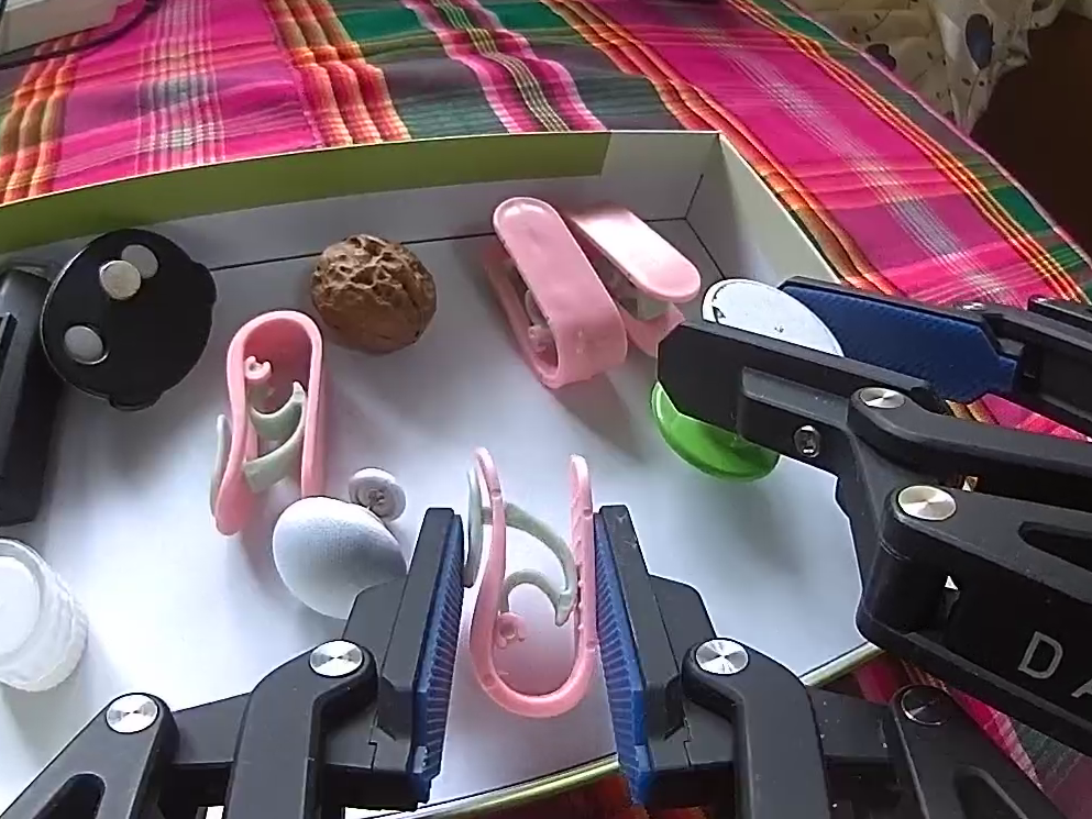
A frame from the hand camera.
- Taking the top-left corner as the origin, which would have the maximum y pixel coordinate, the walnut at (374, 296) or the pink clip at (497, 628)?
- the pink clip
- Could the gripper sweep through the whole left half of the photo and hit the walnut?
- yes
